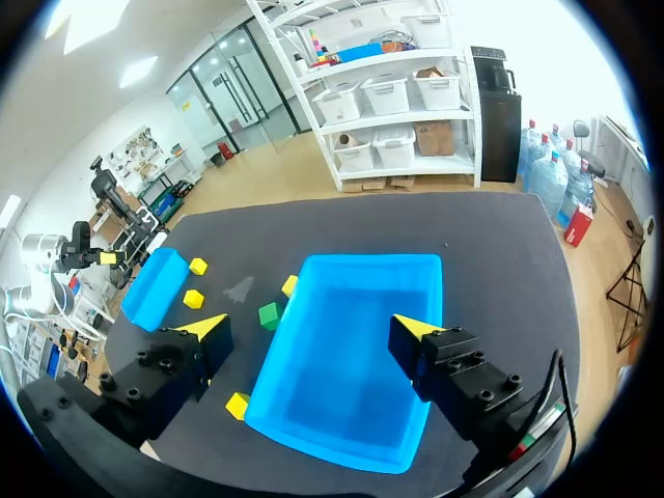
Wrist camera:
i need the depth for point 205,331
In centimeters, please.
7.9
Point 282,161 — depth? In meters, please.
2.748
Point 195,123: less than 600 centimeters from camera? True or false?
true
